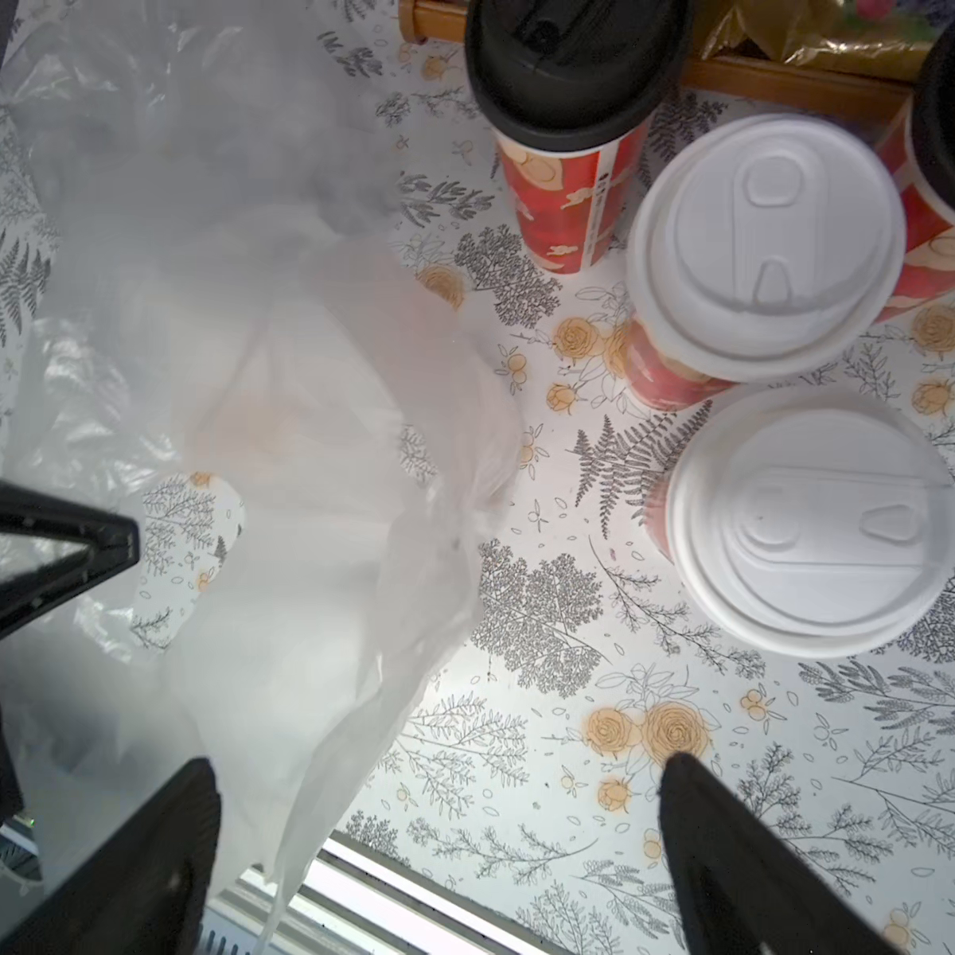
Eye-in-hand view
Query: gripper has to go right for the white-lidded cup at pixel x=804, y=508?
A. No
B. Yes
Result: B.
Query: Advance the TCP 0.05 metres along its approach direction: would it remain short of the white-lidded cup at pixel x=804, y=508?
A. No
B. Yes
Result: B.
